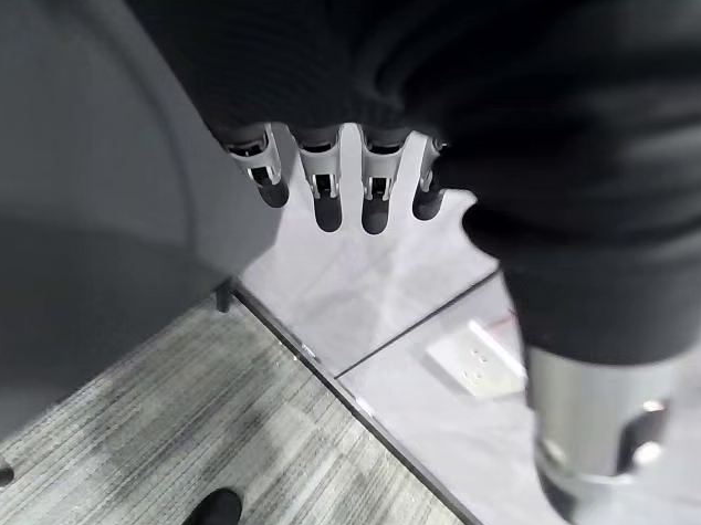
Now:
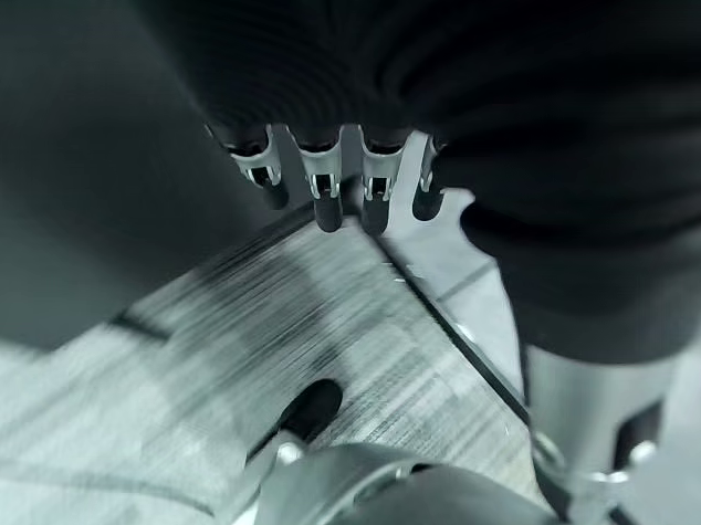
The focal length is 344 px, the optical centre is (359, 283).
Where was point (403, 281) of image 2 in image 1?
[298, 360]
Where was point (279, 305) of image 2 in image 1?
[158, 410]
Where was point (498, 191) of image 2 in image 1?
on the gripper
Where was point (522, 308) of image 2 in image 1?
on the gripper
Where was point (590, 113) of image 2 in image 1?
on the gripper
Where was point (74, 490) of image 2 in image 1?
out of view
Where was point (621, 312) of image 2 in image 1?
on the gripper
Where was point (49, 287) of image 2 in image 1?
out of view
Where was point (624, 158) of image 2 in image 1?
on the gripper
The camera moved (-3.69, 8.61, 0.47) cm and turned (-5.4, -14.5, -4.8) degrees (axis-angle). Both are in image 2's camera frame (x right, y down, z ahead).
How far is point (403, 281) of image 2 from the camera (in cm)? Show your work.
Match in image 1: (298, 360)
Lens distortion: small
With the camera's turn undone = (298, 360) rotated by (5.4, 14.5, 4.8) degrees = (381, 324)
Parallax in y = 324 − 281 = 43 px
Pixels from centre = 324 − 283 = 41 px
Depth = (focal length × move down − pixels from centre × move ahead) / parallax = (344 × 8.61 − 41 × 0.47) / 43 = (2961.84 − 19.27) / 43 = 2942.57 / 43 = 68.4 cm
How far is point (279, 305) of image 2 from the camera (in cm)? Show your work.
Match in image 1: (158, 410)
Lens distortion: small
With the camera's turn undone = (158, 410) rotated by (5.4, 14.5, 4.8) degrees = (258, 352)
Parallax in y = 352 − 305 = 47 px
Pixels from centre = 352 − 283 = 69 px
Depth = (focal length × move down − pixels from centre × move ahead) / parallax = (344 × 8.61 − 69 × 0.47) / 47 = (2961.84 − 32.43) / 47 = 2929.41 / 47 = 62.3 cm
